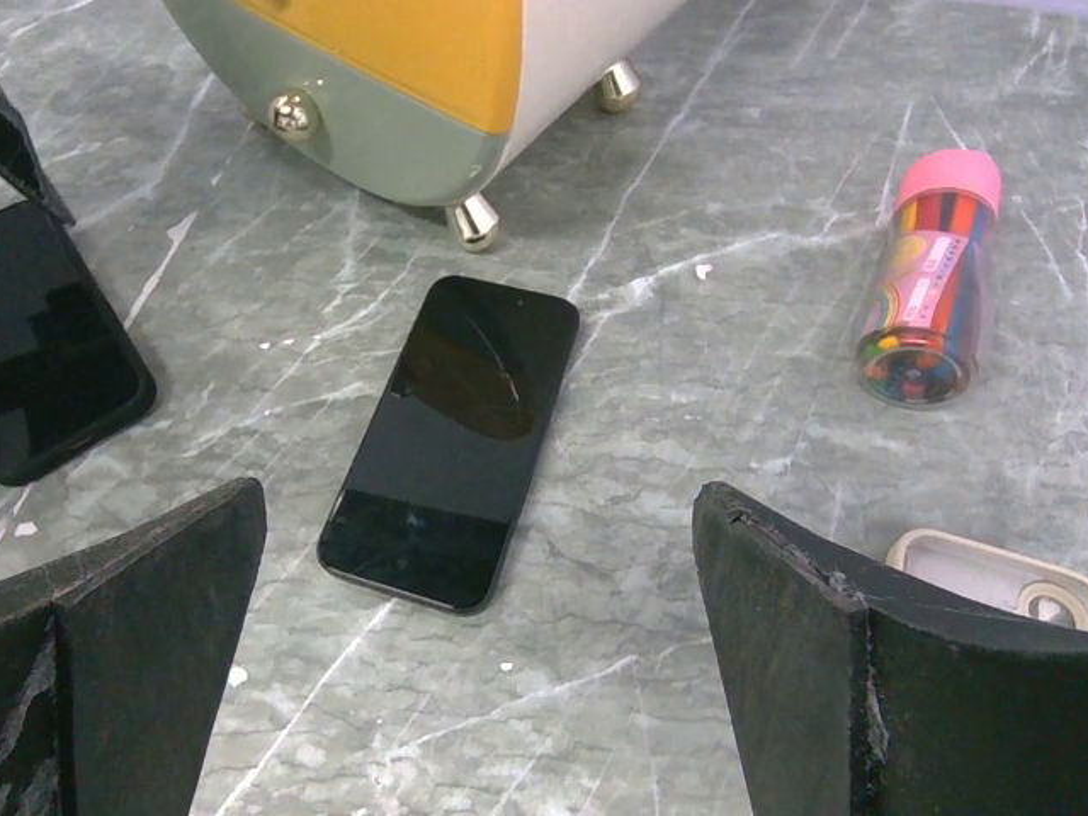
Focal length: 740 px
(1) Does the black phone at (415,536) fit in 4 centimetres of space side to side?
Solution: No.
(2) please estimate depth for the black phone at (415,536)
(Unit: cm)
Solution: The camera is 28.5 centimetres from the black phone at (415,536).
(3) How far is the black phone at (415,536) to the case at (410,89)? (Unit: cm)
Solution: 16.9 centimetres or so.
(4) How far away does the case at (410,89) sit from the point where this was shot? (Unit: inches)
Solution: The depth is 10.8 inches.
